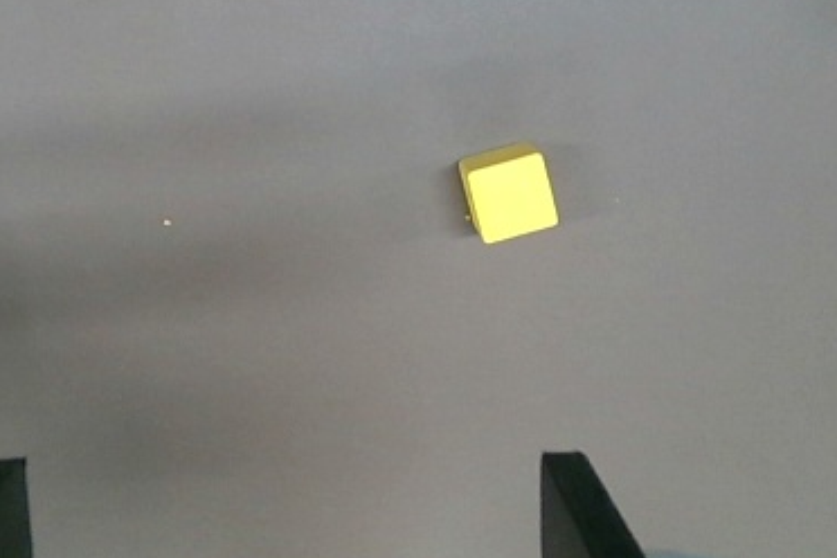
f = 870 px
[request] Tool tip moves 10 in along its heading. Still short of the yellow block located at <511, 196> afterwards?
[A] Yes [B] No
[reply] [A] Yes
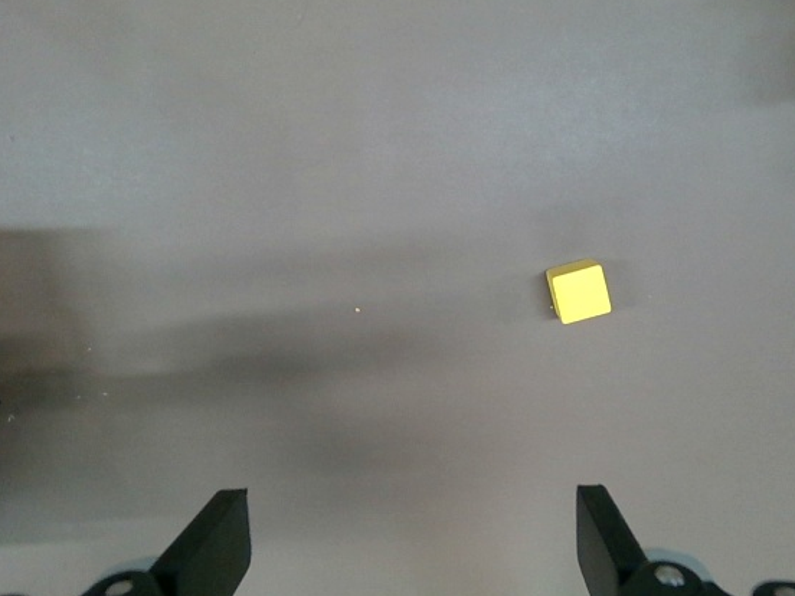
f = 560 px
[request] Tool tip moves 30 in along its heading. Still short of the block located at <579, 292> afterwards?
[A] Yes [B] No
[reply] [B] No
